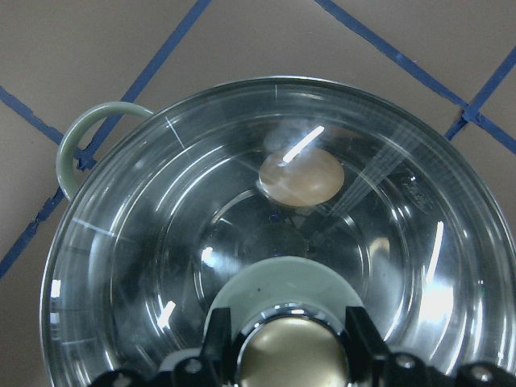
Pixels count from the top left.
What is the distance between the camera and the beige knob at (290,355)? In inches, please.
5.2 in from the camera.
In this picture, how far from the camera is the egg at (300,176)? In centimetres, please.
Its depth is about 26.3 cm.
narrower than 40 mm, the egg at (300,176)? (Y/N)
N
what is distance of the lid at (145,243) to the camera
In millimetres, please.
I'd say 237 mm.
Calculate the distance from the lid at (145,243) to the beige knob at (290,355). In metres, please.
Straight line: 0.136 m.
